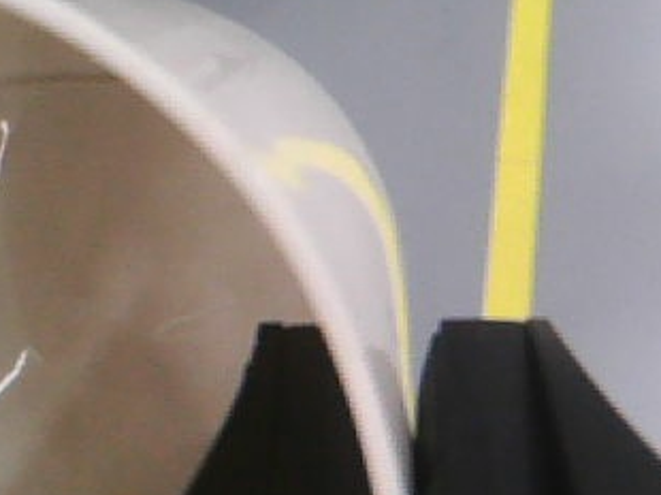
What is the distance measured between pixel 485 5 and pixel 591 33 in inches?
6.42

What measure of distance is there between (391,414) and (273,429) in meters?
0.01

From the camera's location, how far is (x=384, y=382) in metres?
0.10

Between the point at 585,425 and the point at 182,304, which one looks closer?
the point at 585,425

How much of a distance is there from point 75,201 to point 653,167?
1254 mm

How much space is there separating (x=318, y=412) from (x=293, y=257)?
0.01 metres

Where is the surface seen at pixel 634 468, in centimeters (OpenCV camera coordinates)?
(2.5, 1.8, 9.0)

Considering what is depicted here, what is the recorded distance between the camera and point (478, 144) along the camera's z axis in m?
1.39

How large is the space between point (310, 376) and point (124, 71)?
0.114ft

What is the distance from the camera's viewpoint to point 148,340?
0.666 feet

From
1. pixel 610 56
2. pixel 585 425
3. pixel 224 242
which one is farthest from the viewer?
pixel 610 56

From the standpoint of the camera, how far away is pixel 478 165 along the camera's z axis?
4.506 feet

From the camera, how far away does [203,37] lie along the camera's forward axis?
14.0 cm

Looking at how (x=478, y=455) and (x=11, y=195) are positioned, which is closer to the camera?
(x=478, y=455)

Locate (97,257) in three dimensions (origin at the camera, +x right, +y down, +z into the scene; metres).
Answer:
(-0.044, 0.001, 0.203)

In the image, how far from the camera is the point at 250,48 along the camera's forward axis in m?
0.15

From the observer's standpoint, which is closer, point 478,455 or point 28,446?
point 478,455

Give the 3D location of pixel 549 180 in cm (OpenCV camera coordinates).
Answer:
(28.3, -8.6, 135.4)

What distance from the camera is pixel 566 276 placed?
1282mm

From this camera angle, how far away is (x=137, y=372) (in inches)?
8.10

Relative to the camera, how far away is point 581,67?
1.45m

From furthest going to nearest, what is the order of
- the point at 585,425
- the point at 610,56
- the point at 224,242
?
1. the point at 610,56
2. the point at 224,242
3. the point at 585,425
